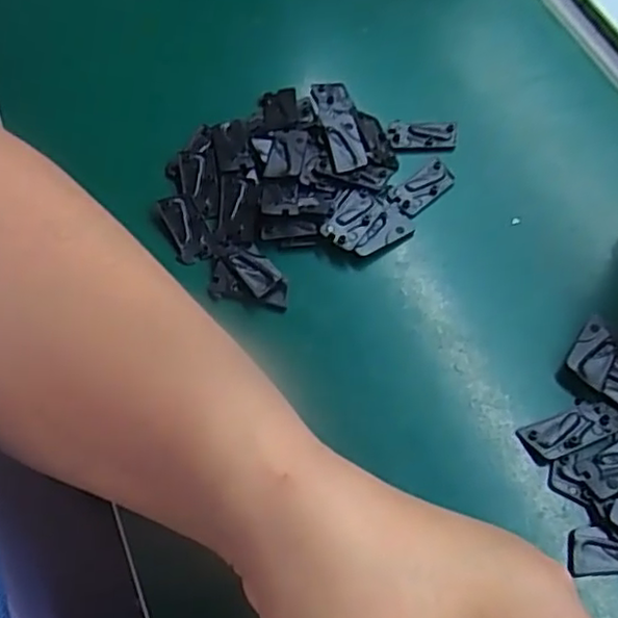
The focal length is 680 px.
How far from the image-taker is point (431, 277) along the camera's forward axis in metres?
0.300

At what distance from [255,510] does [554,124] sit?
258mm

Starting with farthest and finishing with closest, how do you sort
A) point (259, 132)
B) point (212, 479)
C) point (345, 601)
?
point (259, 132) > point (212, 479) > point (345, 601)

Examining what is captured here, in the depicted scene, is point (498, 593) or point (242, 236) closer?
point (498, 593)

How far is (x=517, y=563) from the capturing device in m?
0.181

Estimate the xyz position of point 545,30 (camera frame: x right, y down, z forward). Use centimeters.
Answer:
(12.7, -15.0, 37.4)

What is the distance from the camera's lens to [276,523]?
0.576ft

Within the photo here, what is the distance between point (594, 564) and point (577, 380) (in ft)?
0.232

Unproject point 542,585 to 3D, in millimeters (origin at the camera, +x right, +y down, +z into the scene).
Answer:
(62, 73, 178)

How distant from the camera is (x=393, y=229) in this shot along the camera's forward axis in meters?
0.309

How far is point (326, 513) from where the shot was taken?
0.177m

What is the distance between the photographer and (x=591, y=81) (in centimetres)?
35.9

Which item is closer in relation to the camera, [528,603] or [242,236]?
[528,603]

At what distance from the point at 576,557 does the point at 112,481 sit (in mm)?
167

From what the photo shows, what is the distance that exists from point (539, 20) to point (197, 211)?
221mm

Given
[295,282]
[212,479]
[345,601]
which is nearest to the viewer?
[345,601]

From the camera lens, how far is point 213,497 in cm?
18.6

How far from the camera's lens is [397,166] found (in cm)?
32.8

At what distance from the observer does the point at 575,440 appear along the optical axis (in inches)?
10.41

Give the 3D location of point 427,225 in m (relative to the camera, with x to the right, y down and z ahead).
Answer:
(0.054, -0.039, 0.315)

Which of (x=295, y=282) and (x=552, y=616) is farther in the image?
(x=295, y=282)

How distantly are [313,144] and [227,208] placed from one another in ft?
0.172

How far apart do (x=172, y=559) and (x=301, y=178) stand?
6.77 inches
